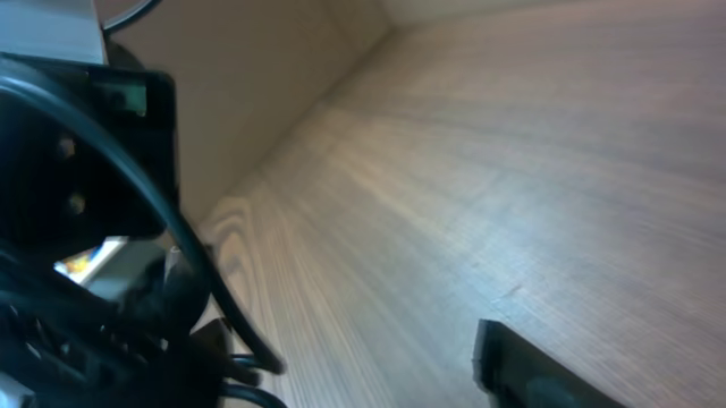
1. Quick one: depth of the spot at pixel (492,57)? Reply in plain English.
Approximately 0.535 meters.
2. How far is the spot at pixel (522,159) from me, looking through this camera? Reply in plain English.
It's 0.378 meters away.
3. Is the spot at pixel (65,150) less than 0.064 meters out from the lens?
No.
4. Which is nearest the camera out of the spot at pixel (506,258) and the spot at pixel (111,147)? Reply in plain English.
The spot at pixel (111,147) is closer to the camera.
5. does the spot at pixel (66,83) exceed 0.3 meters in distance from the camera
No.
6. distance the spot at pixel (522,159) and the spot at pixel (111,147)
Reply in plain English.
Best guess: 0.359 meters.
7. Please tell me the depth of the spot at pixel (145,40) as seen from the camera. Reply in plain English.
About 0.727 meters from the camera.
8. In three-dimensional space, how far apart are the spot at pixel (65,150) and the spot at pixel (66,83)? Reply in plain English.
Estimated: 0.022 meters.
